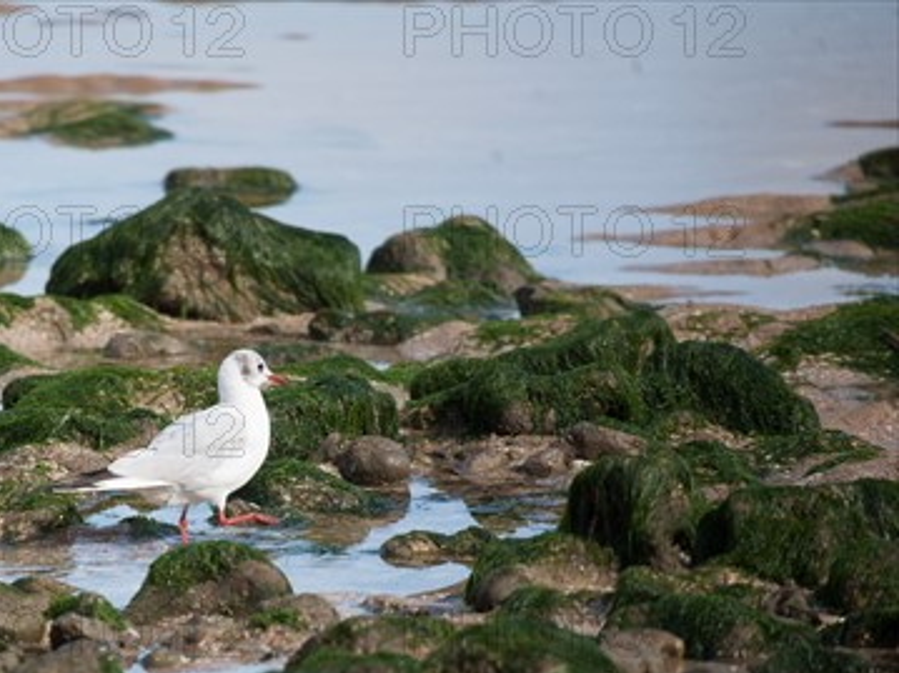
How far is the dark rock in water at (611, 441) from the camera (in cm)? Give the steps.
Edges: (566, 431), (644, 450)
Real size: about 37.5 cm
Size in the image = sqrt((644 - 566)^2 + (450 - 431)^2) = 80 px
Focal length: about 5000 px
Distance from the camera = focal length * real size / size in the image = 5000 * 37.5 / 80 = 2343.8 cm
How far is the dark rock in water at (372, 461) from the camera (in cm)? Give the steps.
Edges: (334, 461), (411, 461)
Real size: about 35.4 cm
Size in the image = 411 - 334 = 77 px
Distance from the camera = focal length * real size / size in the image = 5000 * 35.4 / 77 = 2298.7 cm
